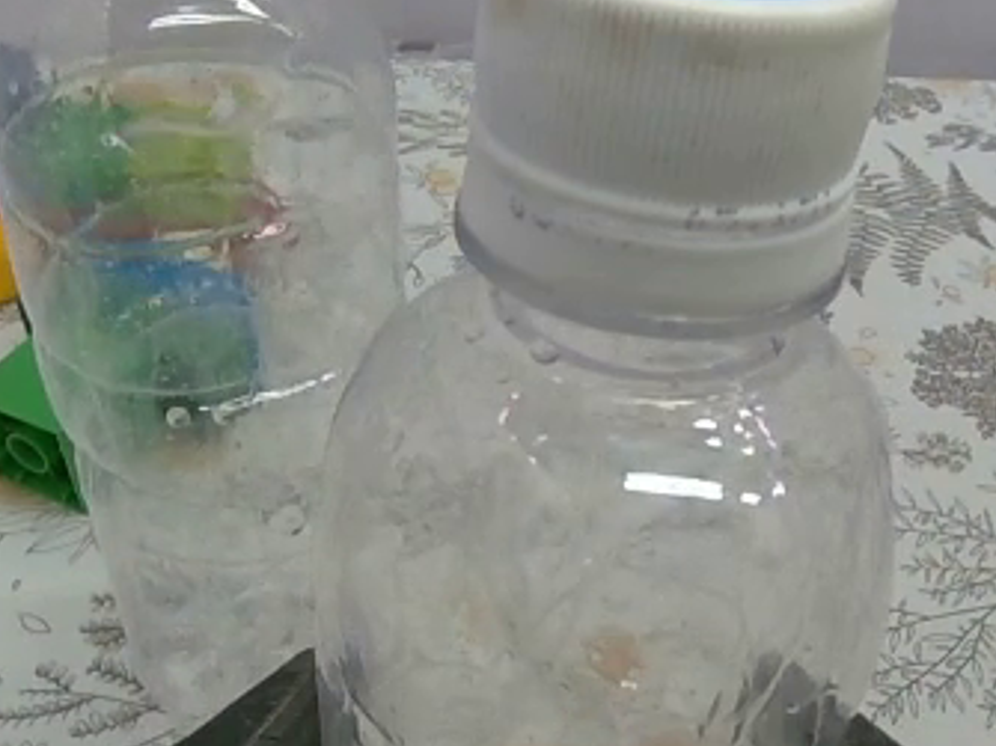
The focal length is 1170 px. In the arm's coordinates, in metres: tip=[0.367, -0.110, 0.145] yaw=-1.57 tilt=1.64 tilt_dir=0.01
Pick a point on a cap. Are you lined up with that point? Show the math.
Cap: pixel (682, 52)
Where the gripper would land if lowered vertically: (557, 687)
Gap right in the picture ≈ 0.001 m
Gap up in the picture ≈ -0.018 m, after correcting for the viewing angle (in raw pixels, the point is above the landing spot)
Picture right, in the arm's axes = (cos(yaw), sin(yaw)) = (cos(-1.57), sin(-1.57)) = (0.001, -1.000)
Picture up, in the arm's axes = (-sin(yaw), cos(yaw)) = (1.000, 0.001)
Move = gap right × picture right + gap up × picture up = 0.001 × (0.001, -1.000) + (-0.018) × (1.000, 0.001) = (-0.018, -0.001) m
Target = tip + move = (0.367, -0.110) + (-0.018, -0.001) = (0.349, -0.111) m
Distance to move = √((-0.018)² + (-0.001)²) = 0.018 m
Lined up (within 0.02 m)? 0.018 < 0.02, so yes
